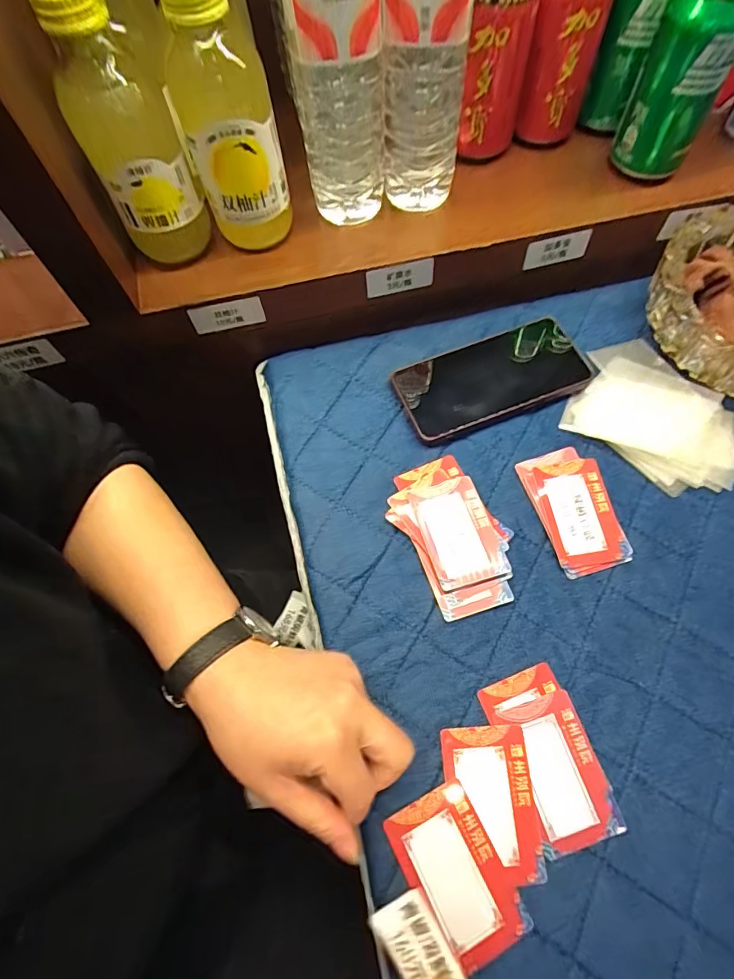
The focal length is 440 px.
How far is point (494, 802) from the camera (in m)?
0.268
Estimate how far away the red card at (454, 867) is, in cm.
25.7
